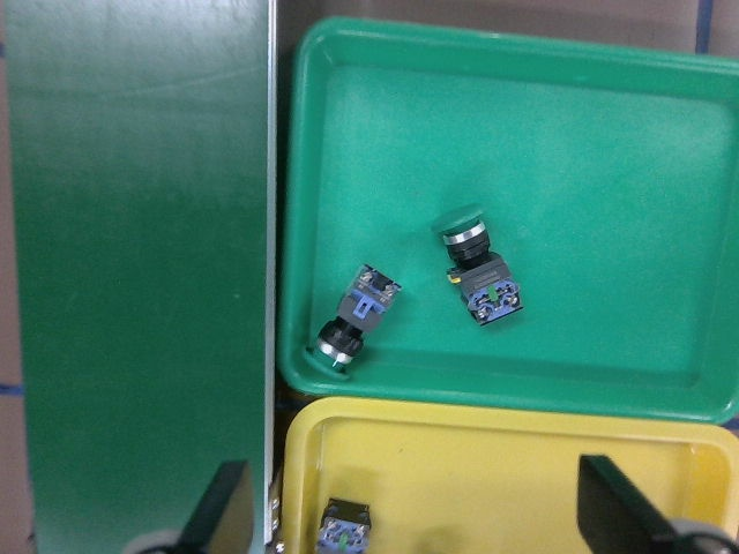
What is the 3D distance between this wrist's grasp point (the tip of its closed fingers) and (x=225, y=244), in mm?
199

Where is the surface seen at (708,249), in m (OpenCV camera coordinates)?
(0.245, -0.020, 0.390)

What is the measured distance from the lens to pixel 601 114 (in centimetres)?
37.5

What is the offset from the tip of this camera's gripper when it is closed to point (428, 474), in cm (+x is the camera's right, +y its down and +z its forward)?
(3.2, 9.5, 25.5)

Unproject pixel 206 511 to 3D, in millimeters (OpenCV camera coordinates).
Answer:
(-37, 52, 119)

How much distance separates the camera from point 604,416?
0.388 m

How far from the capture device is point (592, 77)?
0.365m

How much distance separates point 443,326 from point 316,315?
9.5 centimetres

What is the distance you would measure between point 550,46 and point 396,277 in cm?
18.5

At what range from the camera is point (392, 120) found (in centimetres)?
37.4

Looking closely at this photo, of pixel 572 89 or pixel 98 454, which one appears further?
pixel 572 89

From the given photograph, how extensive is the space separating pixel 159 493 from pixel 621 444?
13.14 inches

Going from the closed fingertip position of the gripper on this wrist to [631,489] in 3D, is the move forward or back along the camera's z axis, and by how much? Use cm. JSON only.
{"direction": "back", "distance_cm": 3.7}

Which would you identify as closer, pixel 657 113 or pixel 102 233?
pixel 102 233

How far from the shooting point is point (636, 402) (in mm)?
392

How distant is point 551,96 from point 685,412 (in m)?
0.246

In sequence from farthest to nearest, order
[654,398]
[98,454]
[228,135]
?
[654,398]
[98,454]
[228,135]

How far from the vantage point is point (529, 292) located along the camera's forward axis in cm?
39.5

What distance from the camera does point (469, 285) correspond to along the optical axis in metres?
0.366

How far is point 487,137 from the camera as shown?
1.237 ft

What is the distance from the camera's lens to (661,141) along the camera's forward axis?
1.238ft

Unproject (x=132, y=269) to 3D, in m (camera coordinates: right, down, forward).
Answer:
(-0.142, -0.004, 0.317)

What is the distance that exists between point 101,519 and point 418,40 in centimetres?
36.9

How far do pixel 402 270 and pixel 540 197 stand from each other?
0.367 feet

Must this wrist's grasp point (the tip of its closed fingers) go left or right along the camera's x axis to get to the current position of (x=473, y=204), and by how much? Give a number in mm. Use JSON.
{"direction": "right", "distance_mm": 59}

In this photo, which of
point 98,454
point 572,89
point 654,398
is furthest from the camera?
point 654,398

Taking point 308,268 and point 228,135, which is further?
point 308,268
